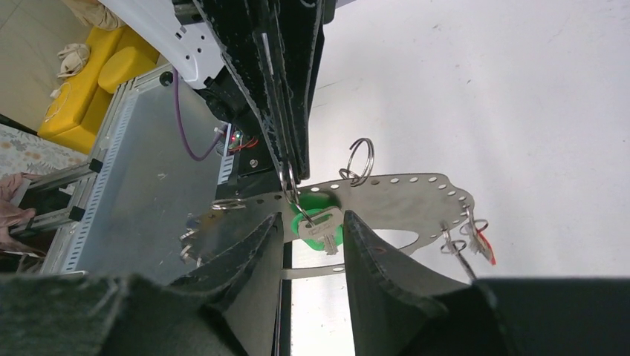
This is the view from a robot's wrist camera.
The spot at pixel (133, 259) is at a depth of 568 millimeters.
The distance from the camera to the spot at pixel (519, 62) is 423 millimeters.
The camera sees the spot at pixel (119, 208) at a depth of 658 millimeters.
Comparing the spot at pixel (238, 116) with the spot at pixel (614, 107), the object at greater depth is the spot at pixel (238, 116).
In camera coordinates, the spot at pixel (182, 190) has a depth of 597 millimeters.
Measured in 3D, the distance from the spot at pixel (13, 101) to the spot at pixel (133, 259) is 2394 millimeters.
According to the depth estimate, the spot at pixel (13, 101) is 2124 millimeters from the camera.
